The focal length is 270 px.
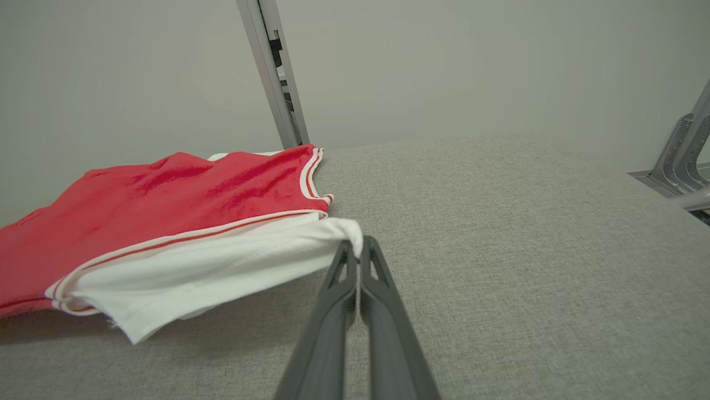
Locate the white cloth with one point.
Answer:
[222, 267]

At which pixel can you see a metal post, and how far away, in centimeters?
[272, 73], 57.1 centimeters

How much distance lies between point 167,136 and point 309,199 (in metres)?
0.561

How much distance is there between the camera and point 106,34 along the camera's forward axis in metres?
0.499

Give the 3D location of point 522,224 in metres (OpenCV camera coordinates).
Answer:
(0.132, 0.003, 0.214)

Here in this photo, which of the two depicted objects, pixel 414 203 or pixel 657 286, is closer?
pixel 657 286

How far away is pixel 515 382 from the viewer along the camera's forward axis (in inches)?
5.16

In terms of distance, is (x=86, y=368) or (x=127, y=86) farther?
(x=127, y=86)

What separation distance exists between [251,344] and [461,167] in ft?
0.846

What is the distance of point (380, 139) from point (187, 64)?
434 millimetres

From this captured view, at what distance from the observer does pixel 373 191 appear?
27.0 cm

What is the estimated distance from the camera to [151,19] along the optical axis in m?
0.495

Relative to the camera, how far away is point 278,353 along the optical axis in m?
0.152

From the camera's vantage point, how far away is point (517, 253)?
19.2cm

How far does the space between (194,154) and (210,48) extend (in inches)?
9.33

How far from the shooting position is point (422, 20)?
0.522m

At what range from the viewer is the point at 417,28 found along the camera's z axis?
1.738 feet

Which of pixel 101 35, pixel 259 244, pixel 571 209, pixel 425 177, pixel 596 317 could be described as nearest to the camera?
pixel 259 244

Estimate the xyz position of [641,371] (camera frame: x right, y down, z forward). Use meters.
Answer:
(0.142, 0.075, 0.127)
